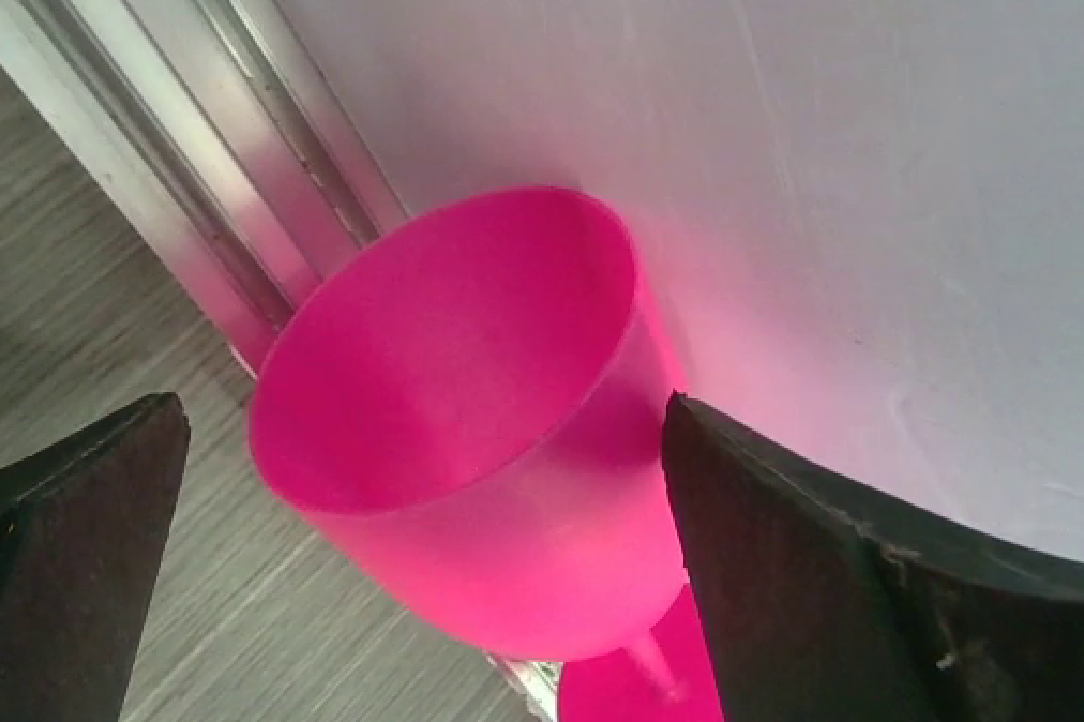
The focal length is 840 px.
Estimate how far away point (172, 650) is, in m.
0.180
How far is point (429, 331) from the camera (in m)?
0.179
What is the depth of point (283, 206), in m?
0.204
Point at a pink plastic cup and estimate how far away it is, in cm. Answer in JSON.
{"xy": [459, 399], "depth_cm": 18.2}
